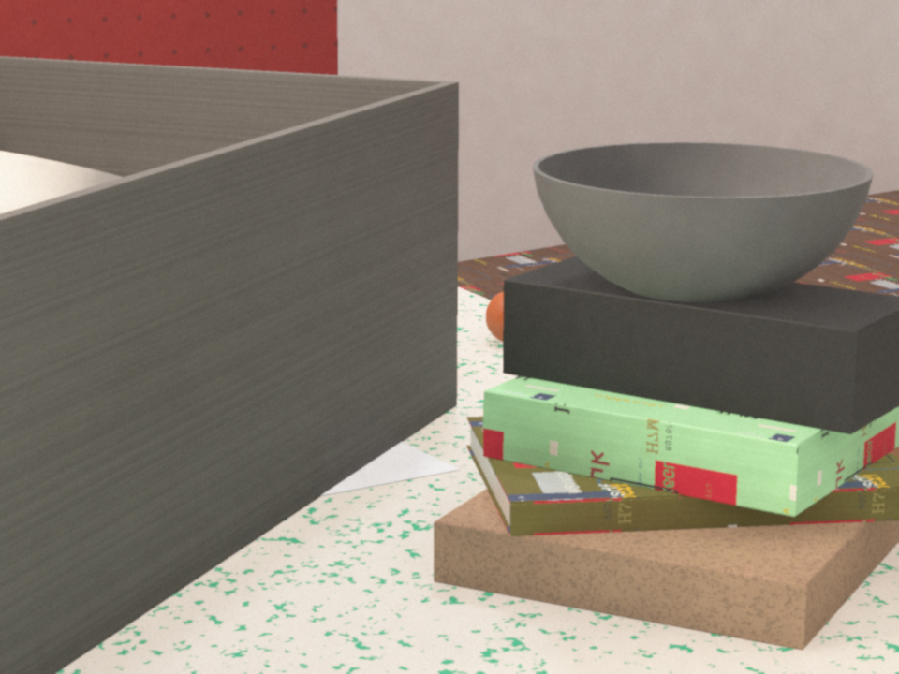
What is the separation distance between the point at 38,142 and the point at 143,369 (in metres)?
0.513

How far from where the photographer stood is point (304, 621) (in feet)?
3.420

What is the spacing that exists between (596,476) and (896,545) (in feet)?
0.602

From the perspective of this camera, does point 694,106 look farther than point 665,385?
Yes

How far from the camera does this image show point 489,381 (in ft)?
4.867

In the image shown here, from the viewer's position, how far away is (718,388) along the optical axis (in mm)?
1083

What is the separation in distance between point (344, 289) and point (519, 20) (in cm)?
385.9

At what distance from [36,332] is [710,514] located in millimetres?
361

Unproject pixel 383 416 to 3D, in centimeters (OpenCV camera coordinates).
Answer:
(-4.1, 4.9, 130.7)

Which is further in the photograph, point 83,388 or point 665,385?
point 665,385

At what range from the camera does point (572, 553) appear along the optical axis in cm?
105.4

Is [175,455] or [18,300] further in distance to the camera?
[175,455]

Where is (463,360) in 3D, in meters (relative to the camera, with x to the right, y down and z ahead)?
(0.010, 0.018, 1.539)

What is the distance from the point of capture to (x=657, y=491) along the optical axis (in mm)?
1077

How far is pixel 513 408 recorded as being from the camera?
111.7 centimetres

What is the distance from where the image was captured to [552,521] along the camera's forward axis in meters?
1.065

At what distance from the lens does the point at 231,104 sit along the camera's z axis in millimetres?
1428
